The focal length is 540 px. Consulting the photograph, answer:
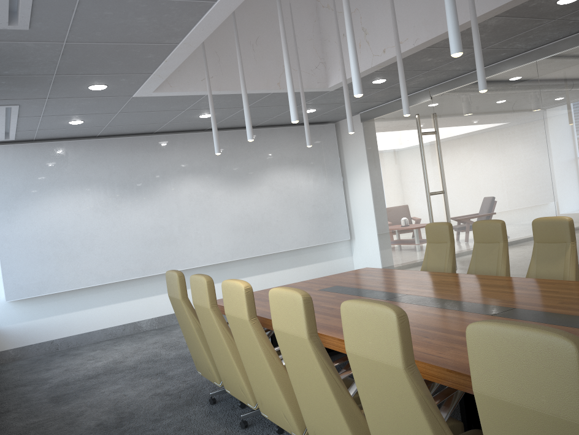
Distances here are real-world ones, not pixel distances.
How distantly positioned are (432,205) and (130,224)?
17.3 feet

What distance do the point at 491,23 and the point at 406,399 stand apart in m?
4.76

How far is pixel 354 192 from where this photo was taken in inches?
452

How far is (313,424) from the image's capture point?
3.44m

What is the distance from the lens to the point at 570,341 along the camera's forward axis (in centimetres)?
160

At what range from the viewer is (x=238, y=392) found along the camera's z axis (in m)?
4.65

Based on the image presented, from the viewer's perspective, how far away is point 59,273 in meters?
8.88

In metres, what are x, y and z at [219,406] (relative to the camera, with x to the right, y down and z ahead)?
(-0.69, 1.87, 5.41)

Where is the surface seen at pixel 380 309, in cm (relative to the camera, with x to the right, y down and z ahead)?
(40, 40, 238)

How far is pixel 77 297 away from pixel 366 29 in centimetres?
633

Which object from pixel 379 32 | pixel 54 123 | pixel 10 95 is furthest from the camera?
pixel 54 123

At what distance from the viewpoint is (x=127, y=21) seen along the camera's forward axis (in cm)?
429

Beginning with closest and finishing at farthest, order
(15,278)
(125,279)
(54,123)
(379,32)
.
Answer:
(379,32)
(54,123)
(15,278)
(125,279)

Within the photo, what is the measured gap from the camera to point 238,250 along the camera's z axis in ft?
34.1

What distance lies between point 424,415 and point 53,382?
6185 mm

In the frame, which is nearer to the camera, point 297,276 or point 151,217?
point 151,217

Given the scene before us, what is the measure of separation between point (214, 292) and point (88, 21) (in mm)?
2337

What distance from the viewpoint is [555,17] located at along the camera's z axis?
5937 mm

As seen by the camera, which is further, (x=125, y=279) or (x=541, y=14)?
(x=125, y=279)

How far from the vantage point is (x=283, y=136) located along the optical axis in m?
10.9

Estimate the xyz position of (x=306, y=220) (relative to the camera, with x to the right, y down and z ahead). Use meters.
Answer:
(0.34, 0.07, 11.11)

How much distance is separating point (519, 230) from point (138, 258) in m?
6.20

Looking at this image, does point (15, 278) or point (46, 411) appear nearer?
point (46, 411)
